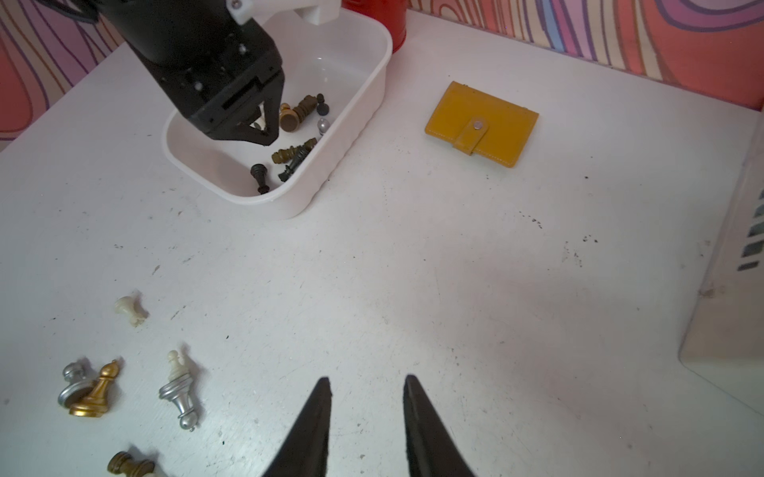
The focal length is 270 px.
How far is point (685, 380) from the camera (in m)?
0.21
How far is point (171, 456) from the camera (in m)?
0.23
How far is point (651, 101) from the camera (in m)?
0.31
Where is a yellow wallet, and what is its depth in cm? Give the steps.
Position in the image: (486, 126)
Opposite edges: (436, 108), (525, 142)
Apparent size = √((525 − 436)² + (142 − 108)²) = 95 px
True size ≈ 10.6 cm
Depth = focal length × true size / apparent size = 270 × 10.6 / 95 = 30.1 cm
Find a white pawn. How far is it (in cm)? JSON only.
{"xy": [179, 370], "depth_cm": 23.8}
